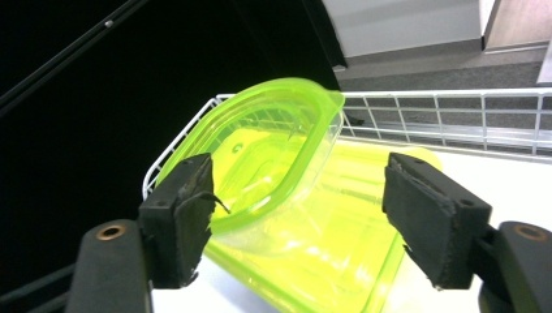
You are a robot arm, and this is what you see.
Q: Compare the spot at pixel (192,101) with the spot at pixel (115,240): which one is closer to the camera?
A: The spot at pixel (115,240)
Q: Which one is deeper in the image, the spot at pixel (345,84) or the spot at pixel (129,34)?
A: The spot at pixel (345,84)
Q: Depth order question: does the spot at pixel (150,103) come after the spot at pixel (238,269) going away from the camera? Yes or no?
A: Yes
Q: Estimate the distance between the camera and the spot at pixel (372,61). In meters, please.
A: 1.911 metres
